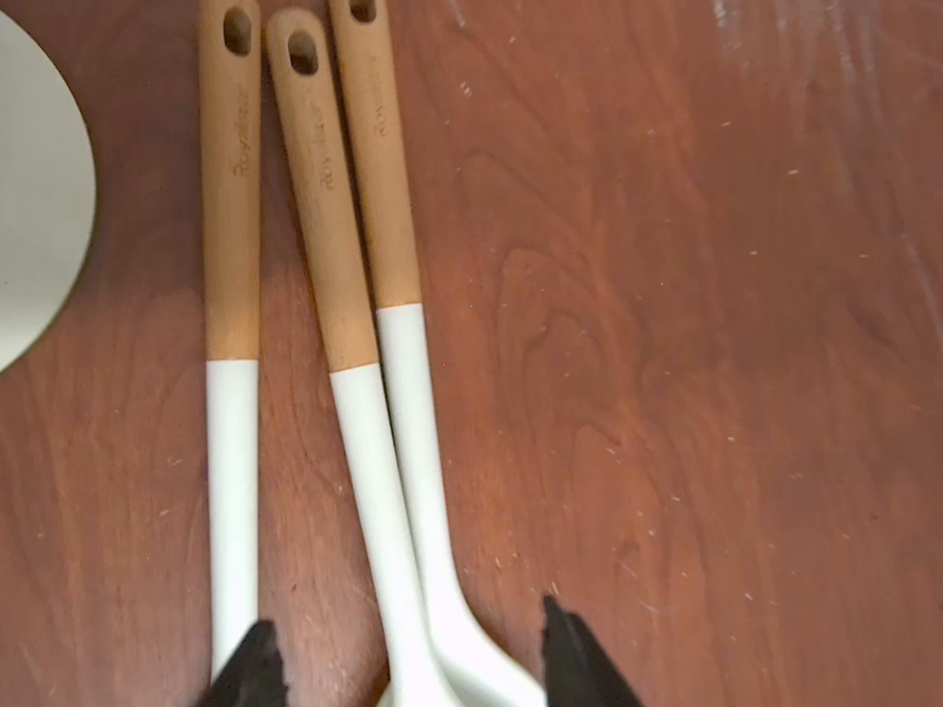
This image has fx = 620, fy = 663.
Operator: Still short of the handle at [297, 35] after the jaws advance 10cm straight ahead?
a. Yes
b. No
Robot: a
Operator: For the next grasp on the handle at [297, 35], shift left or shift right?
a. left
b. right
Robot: a
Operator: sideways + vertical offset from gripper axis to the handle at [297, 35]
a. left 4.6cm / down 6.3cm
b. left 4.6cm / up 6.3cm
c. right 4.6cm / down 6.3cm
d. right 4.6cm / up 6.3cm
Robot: b
